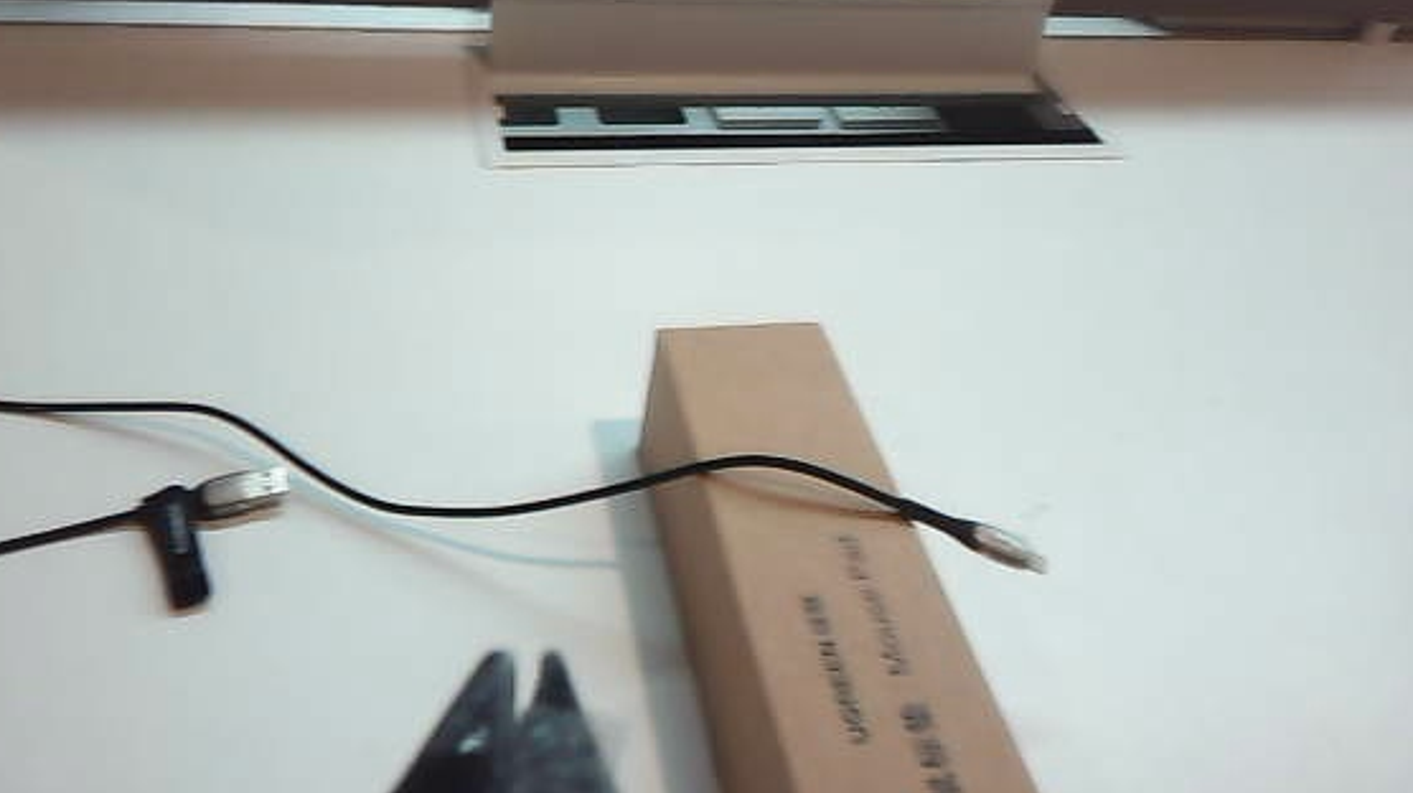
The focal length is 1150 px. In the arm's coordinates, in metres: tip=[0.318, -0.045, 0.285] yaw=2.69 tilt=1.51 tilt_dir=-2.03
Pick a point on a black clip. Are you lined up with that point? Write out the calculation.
Black clip: at (186, 542)
Going straight down, the gripper lands: below the picture
Offset right in the picture ≈ -0.127 m
Offset up in the picture ≈ 0.218 m
Picture right, in the arm's axes = (cos(yaw), sin(yaw)) = (cos(2.69), sin(2.69)) = (-0.900, 0.436)
Picture up, in the arm's axes = (-sin(yaw), cos(yaw)) = (-0.436, -0.900)
Move = offset right * picture right + offset up * picture up = -0.127 * (-0.900, 0.436) + 0.218 * (-0.436, -0.900) = (0.019, -0.252) m
Target = tip + move = (0.318, -0.045) + (0.019, -0.252) = (0.337, -0.297) m
Distance to move = sqrt(0.019^2 + (-0.252)^2) = 0.253 m
Lined up (within 0.02 m)? 0.253 >= 0.02, so no
